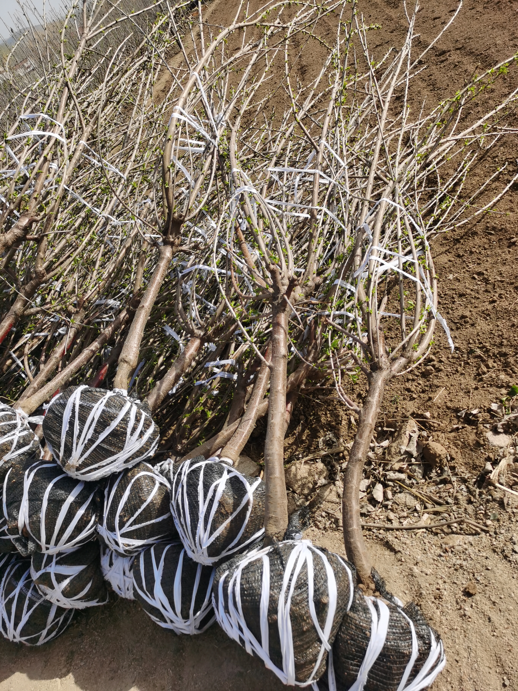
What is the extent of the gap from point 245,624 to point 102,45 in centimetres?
716

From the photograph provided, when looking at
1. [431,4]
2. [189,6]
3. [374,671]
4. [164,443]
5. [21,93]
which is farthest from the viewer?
[189,6]

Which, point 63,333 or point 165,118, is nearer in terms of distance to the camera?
point 63,333

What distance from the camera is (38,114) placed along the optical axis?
7.13 feet

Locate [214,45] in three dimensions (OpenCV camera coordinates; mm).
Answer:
(-200, -1350, 2051)

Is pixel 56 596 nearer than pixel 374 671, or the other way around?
pixel 374 671

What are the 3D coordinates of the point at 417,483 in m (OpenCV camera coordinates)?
(0.64, 0.56, 1.84)

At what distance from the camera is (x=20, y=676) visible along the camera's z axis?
183cm

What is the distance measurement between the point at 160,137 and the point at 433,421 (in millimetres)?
2549

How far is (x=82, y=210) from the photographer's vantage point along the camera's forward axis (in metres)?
2.97

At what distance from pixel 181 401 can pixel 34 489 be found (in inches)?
33.1

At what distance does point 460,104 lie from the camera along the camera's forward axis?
2.33 metres

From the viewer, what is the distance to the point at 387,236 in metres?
1.79

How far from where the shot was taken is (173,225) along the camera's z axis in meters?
2.12

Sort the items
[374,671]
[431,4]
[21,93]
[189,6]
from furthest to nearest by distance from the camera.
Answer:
[189,6], [431,4], [21,93], [374,671]

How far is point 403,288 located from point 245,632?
1.29 m

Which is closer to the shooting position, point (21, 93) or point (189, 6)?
point (21, 93)

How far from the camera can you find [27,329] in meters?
2.46

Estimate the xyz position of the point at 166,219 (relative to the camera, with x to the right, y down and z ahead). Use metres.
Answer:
(-0.44, -0.59, 2.14)

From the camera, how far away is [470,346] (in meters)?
2.12

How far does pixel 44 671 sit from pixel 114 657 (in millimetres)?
332

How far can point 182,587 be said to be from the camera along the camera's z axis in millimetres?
1518

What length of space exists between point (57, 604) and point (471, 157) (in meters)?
3.29
